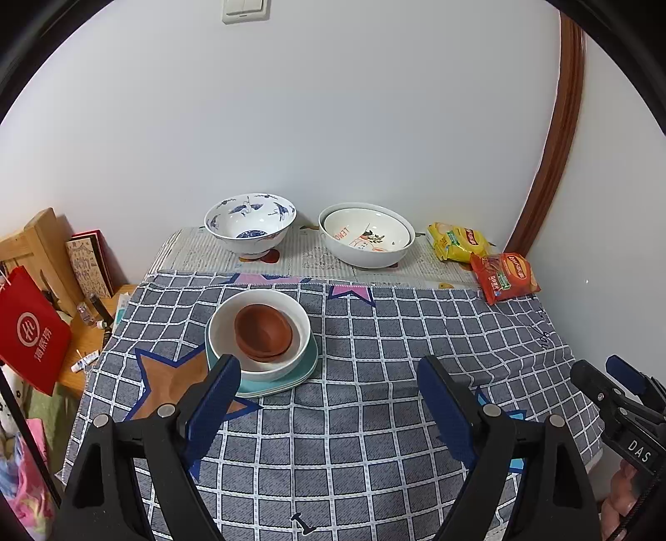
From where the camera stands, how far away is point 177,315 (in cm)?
35.7

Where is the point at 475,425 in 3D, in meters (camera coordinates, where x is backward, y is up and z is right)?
(-0.062, -0.043, 0.046)

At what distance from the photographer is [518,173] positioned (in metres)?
0.513

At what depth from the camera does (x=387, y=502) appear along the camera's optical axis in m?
0.208

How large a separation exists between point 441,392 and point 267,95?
0.541 metres

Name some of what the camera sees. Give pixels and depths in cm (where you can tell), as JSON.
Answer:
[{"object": "blue-patterned bowl", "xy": [250, 225], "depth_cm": 52.9}, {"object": "red bag", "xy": [31, 333]}, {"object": "larger white bowl", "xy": [366, 235], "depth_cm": 55.9}]

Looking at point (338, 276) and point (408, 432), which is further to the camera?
point (338, 276)

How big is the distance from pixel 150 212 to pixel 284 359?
53.2 centimetres

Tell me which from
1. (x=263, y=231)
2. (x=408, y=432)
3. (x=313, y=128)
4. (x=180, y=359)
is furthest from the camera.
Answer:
(x=263, y=231)

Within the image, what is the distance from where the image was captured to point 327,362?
1.098ft

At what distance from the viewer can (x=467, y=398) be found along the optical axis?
0.075m

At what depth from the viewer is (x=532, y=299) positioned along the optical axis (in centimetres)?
47.7

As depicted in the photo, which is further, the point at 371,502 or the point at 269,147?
the point at 269,147

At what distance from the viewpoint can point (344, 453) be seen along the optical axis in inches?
9.92

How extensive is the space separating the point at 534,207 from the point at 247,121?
78.4 centimetres

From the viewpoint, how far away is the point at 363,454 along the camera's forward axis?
0.829ft

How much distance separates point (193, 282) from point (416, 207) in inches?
20.66

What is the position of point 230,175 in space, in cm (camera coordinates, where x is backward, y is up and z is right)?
(-49.2, 24.9, -21.5)
